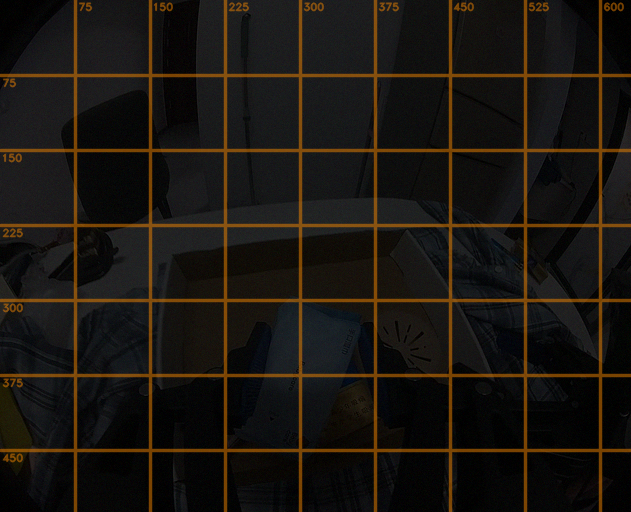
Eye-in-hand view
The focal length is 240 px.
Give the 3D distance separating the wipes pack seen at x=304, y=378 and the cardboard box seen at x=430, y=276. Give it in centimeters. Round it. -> roughly 17 centimeters
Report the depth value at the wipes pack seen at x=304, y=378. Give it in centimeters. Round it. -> 10 centimeters, roughly.
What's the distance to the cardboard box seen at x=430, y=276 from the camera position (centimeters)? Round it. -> That's 22 centimeters.
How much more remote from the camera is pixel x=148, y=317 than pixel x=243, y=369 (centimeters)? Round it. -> 10 centimeters.
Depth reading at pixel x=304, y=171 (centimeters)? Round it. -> 128 centimeters from the camera.
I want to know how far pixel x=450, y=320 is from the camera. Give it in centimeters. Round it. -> The camera is 19 centimeters from pixel x=450, y=320.
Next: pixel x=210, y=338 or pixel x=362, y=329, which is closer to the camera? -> Pixel x=362, y=329 is closer.
